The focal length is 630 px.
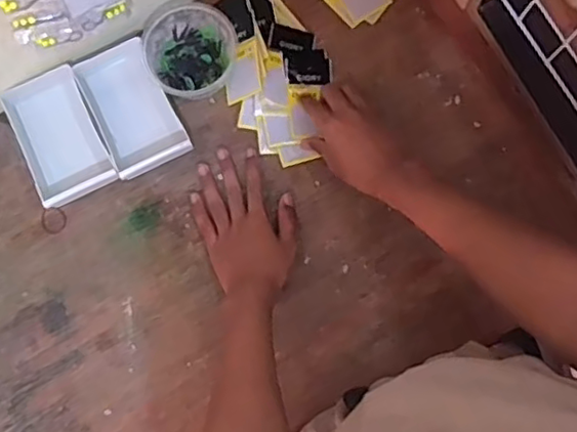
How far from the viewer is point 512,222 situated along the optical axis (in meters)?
0.687

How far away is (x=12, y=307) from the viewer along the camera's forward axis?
67.1 centimetres

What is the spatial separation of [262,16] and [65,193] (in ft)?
0.947

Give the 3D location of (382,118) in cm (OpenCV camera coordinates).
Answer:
(10.5, -10.9, 70.5)

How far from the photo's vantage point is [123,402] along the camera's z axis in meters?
0.659

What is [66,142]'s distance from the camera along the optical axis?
695 mm

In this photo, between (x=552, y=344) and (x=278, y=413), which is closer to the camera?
(x=552, y=344)

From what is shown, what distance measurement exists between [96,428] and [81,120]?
32.8cm

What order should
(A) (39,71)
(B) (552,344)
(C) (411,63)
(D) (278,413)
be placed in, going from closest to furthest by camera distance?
1. (B) (552,344)
2. (D) (278,413)
3. (A) (39,71)
4. (C) (411,63)

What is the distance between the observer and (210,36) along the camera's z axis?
0.691 metres

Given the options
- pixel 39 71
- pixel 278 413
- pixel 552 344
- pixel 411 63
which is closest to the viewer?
pixel 552 344

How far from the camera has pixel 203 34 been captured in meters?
0.689

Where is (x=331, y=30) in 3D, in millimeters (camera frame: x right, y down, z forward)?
(49, -211, 715)

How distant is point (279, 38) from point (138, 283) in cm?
30.7

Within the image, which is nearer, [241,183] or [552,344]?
[552,344]

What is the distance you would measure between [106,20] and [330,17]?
0.252 m

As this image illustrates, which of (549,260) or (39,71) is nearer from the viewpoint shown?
(549,260)

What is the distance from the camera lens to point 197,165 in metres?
0.688

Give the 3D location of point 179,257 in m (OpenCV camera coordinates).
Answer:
(-0.116, 0.044, 0.679)

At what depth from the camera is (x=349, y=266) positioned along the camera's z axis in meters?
0.680

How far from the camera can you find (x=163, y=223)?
68.4 cm

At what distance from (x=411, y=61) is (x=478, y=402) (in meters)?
0.435

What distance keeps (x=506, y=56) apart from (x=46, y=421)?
26.56 inches
